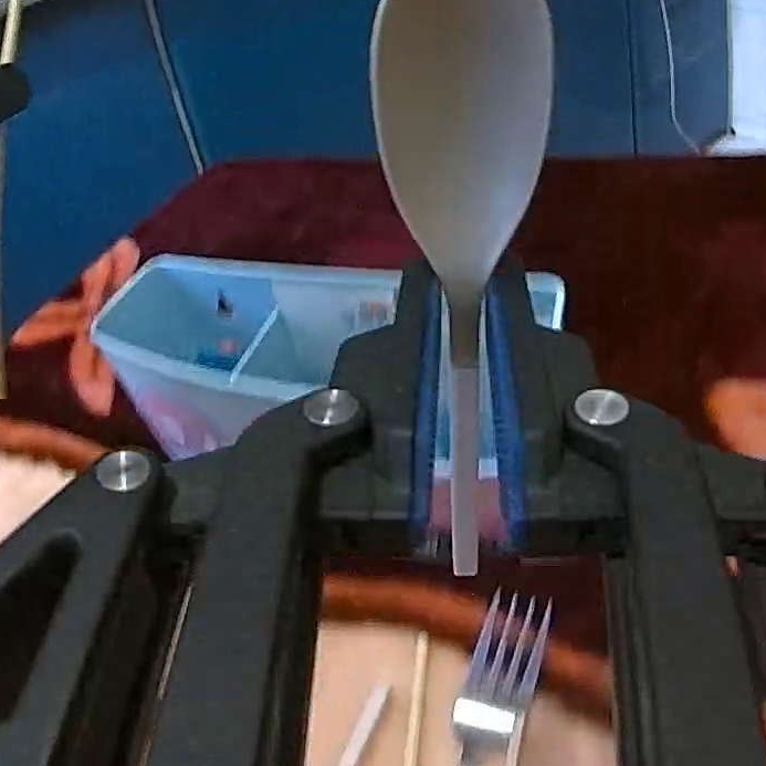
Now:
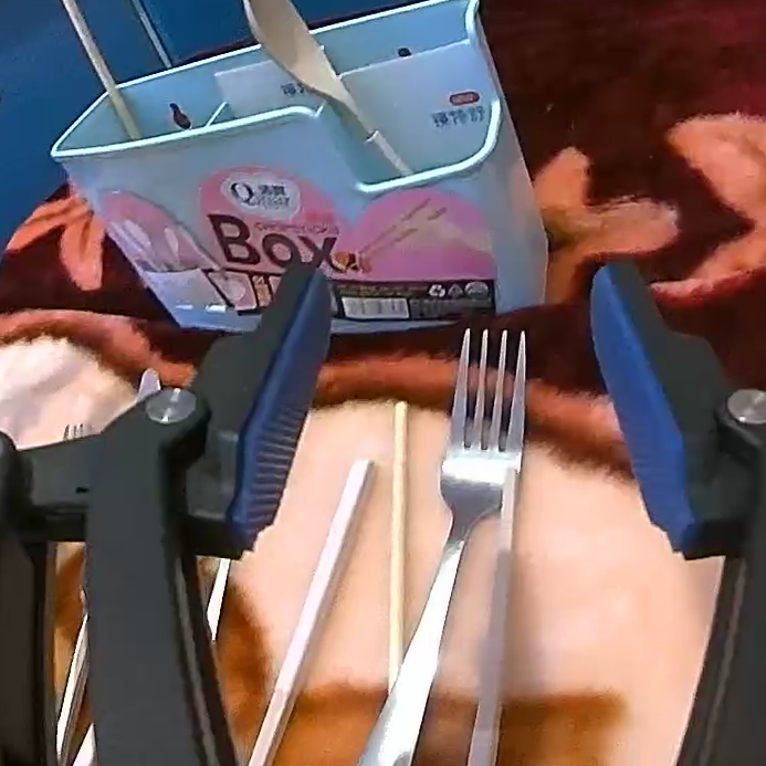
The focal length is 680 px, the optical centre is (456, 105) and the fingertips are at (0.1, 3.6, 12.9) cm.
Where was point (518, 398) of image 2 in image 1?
[536, 656]
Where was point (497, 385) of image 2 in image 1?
[519, 642]
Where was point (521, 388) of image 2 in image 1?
[539, 647]
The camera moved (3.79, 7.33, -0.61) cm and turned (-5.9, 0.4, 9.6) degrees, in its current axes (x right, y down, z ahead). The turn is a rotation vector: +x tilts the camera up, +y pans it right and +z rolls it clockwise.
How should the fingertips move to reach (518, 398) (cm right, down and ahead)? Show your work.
Match in image 1: (536, 656)
Lens distortion: too large to triangulate
Depth ≈ 20.7 cm
Right of the camera ≈ 2.0 cm
Down from the camera ≈ 9.6 cm
Offset = (right, down, depth) - fingertips = (2.0, 9.6, 20.7) - (0.1, 3.6, 12.9) = (1.9, 6.0, 7.8) cm
Would the fingertips close on that exact spot? no
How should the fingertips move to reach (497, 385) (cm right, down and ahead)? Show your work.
Match in image 1: (519, 642)
Lens distortion: too large to triangulate
Depth ≈ 21.5 cm
Right of the camera ≈ 1.4 cm
Down from the camera ≈ 9.4 cm
Offset = (right, down, depth) - fingertips = (1.4, 9.4, 21.5) - (0.1, 3.6, 12.9) = (1.3, 5.8, 8.6) cm
Would the fingertips close on that exact spot? no
